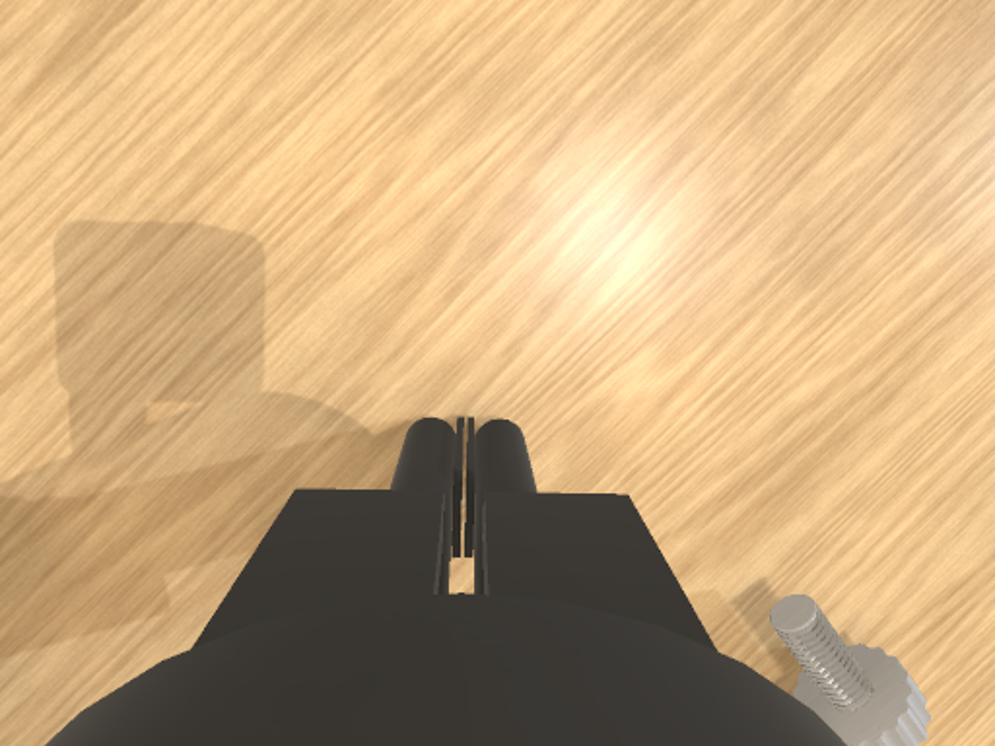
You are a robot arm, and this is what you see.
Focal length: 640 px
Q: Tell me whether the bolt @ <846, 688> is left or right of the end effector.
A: Right.
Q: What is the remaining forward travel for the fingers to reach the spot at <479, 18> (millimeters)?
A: 11 mm.
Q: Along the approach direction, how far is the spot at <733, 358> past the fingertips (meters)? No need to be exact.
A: 0.01 m.
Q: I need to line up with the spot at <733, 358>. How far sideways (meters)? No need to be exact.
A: Right by 0.07 m.
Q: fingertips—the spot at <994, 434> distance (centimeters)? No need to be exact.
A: 14 cm.
